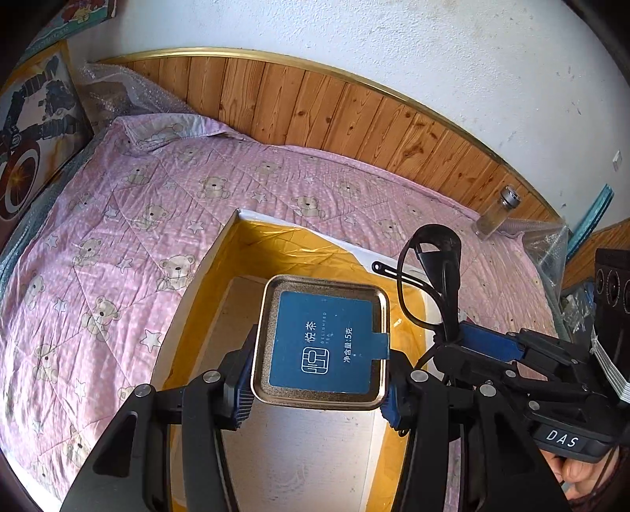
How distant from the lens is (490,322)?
411 mm

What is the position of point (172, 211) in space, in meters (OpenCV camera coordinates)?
(-0.234, -0.091, 0.342)

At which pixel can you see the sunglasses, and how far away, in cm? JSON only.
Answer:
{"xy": [437, 252], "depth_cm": 14.0}

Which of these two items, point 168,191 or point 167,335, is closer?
point 167,335

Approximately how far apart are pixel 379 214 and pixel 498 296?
0.37m

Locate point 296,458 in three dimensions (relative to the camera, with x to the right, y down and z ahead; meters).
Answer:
(-0.020, 0.207, 0.201)

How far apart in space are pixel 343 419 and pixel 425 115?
0.63m

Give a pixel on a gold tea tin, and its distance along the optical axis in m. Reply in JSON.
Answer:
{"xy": [327, 343], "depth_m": 0.085}

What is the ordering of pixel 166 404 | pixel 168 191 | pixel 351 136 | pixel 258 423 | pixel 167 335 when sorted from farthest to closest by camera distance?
pixel 351 136
pixel 168 191
pixel 258 423
pixel 167 335
pixel 166 404

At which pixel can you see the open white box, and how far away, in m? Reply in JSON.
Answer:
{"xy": [205, 284], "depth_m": 0.202}

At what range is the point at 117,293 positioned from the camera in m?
0.24

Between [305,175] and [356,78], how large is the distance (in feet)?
0.84

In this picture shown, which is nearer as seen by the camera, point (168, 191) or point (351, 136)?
point (168, 191)

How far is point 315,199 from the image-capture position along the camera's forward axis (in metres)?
0.46

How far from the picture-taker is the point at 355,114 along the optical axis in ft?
1.56

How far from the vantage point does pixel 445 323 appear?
0.14 meters

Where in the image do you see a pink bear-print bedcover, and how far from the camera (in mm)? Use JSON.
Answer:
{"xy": [118, 236], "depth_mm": 283}

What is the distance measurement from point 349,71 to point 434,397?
0.57 metres

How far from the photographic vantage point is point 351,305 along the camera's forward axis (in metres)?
0.09

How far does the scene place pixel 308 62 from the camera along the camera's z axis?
0.38 metres

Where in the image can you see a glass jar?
(496, 217)

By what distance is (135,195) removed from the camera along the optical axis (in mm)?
332
